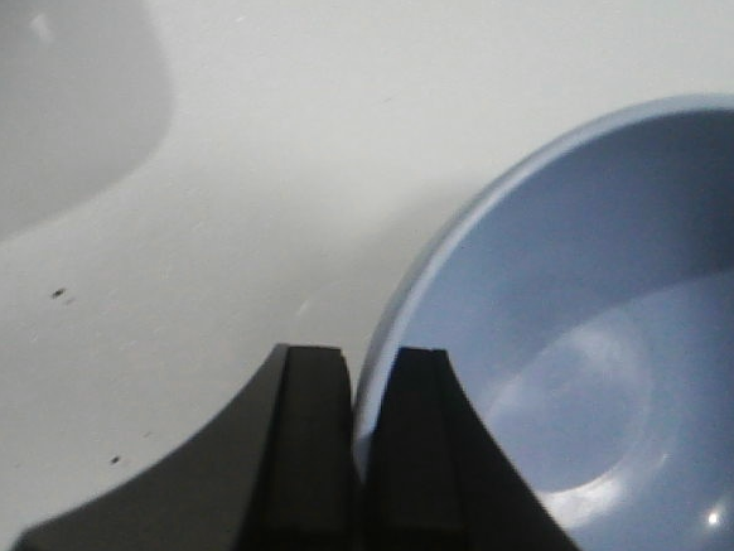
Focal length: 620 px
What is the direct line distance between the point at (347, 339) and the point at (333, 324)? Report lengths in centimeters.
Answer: Looks like 1.0 centimeters.
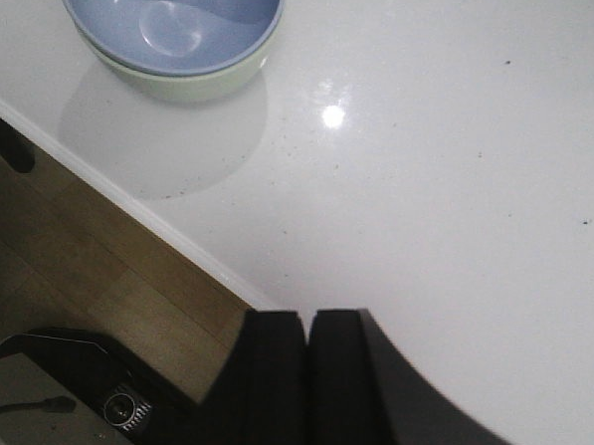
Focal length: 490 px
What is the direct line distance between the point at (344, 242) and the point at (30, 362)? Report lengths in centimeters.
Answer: Looks like 73.0 centimeters.
